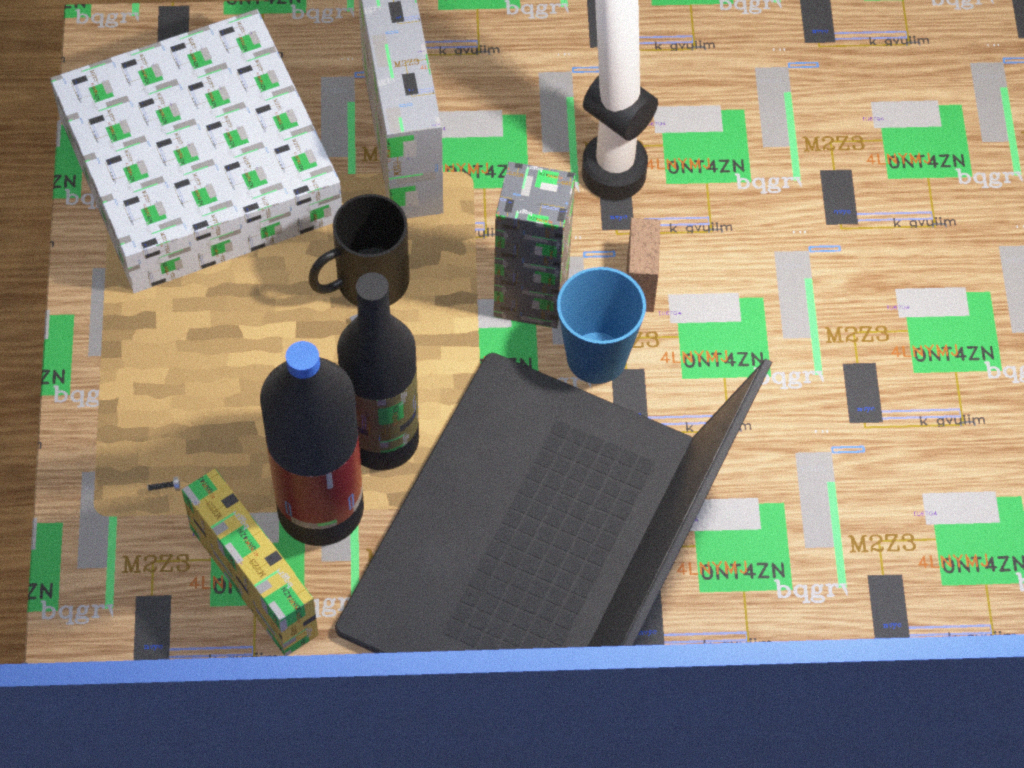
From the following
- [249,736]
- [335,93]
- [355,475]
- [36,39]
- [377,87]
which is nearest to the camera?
[249,736]

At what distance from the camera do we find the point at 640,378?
2.575 m

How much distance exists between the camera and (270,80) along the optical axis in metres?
2.659

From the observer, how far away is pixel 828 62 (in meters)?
2.775

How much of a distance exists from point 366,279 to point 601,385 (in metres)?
0.384

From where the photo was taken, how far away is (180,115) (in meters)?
2.635

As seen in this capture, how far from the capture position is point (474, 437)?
2525 mm

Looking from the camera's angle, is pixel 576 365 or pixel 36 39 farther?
pixel 36 39

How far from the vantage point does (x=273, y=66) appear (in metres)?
2.668

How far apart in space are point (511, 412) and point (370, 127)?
0.394 metres

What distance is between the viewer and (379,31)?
258.3 cm

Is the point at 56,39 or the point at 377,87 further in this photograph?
the point at 56,39

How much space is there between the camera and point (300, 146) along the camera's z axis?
8.591 ft

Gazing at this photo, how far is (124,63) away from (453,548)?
65.7 cm

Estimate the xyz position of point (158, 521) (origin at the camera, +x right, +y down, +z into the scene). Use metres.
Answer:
(-0.356, 0.139, 2.487)

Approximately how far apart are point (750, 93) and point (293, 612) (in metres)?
0.826

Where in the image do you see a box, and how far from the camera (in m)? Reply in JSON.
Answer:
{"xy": [250, 562], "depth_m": 2.367}

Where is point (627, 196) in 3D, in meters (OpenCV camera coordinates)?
(0.125, -0.203, 2.675)
